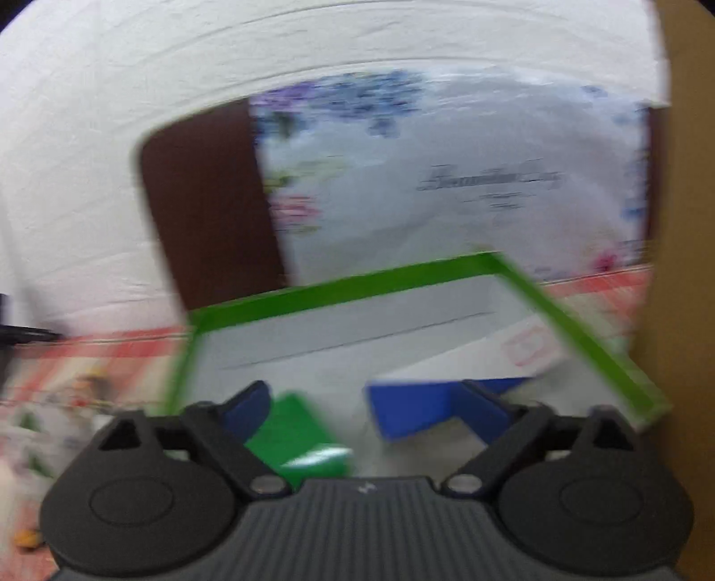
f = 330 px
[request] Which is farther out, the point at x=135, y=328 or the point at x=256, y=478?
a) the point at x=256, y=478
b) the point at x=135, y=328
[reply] b)
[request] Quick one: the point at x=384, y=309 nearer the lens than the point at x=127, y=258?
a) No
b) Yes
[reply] b)
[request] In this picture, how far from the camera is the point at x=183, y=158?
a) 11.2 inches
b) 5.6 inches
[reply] a)
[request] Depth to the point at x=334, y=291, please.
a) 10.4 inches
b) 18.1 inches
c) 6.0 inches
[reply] a)
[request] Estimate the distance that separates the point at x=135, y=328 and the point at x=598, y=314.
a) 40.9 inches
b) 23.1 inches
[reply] b)
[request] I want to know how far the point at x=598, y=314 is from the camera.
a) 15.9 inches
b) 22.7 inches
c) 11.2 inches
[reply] c)
